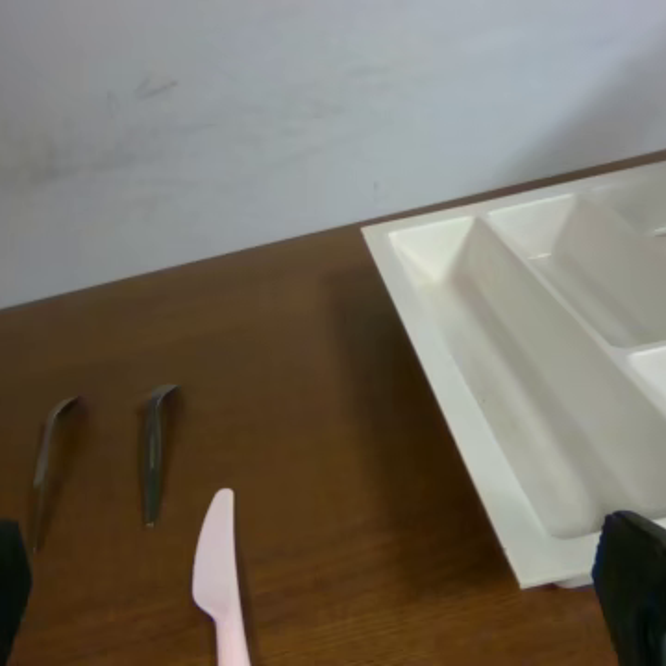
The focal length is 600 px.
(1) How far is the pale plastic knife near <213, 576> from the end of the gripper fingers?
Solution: 8.6 in
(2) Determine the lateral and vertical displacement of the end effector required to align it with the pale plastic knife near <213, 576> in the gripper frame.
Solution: 2.0 in left, 6.3 in down
